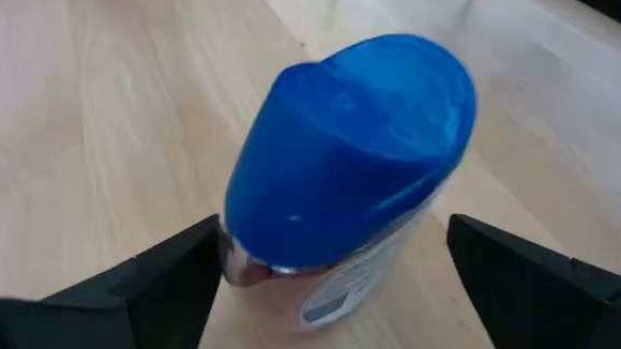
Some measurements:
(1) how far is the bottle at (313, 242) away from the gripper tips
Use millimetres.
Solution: 33
